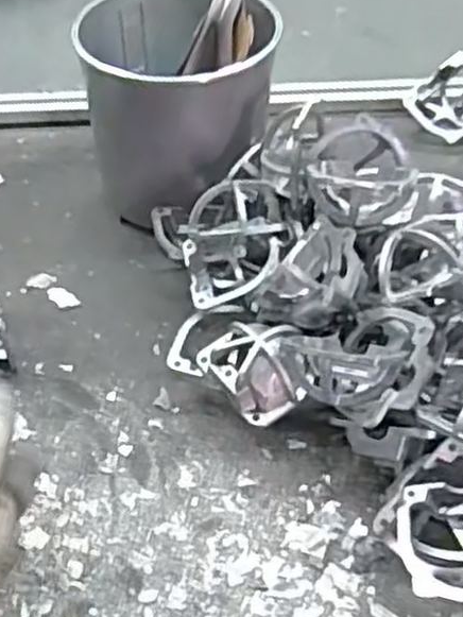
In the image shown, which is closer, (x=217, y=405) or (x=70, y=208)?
(x=217, y=405)

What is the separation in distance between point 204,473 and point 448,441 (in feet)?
0.579

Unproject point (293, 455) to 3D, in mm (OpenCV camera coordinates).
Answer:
(47, 113, 577)

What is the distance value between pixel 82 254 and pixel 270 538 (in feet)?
1.145

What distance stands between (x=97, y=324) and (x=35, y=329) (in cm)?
5.5

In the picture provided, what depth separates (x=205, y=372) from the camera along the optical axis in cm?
59.1

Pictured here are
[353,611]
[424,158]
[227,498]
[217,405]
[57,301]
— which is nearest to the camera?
[353,611]

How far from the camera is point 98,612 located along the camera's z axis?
1.576 ft

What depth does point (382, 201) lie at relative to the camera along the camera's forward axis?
637 millimetres

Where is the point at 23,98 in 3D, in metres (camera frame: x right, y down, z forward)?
(-0.257, -0.257, 0.934)

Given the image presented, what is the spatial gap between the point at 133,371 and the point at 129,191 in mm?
196

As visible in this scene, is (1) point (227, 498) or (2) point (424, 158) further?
(2) point (424, 158)

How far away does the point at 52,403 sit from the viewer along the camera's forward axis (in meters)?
0.606

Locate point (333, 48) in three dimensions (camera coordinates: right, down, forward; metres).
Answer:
(0.129, -0.334, 1.022)

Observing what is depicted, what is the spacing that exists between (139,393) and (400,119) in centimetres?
47.0

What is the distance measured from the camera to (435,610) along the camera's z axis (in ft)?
1.617

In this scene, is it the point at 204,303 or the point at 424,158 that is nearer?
the point at 204,303

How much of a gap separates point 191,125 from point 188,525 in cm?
34.4

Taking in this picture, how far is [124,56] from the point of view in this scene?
76.9 centimetres

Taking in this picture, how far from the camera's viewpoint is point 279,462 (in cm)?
57.2

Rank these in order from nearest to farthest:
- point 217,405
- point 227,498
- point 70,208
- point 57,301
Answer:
1. point 227,498
2. point 217,405
3. point 57,301
4. point 70,208

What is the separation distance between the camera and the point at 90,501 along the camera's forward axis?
54.1 cm

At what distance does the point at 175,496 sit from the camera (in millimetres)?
547
